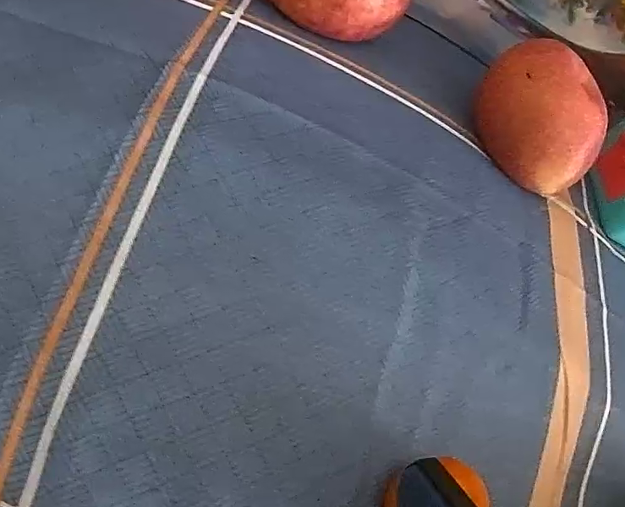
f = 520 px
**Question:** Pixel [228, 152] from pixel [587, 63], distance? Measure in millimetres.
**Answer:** 262 mm

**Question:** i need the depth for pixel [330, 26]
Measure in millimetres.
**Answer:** 237 mm

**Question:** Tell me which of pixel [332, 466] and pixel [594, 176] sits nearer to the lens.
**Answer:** pixel [332, 466]

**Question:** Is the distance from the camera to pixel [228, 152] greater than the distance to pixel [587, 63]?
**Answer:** no

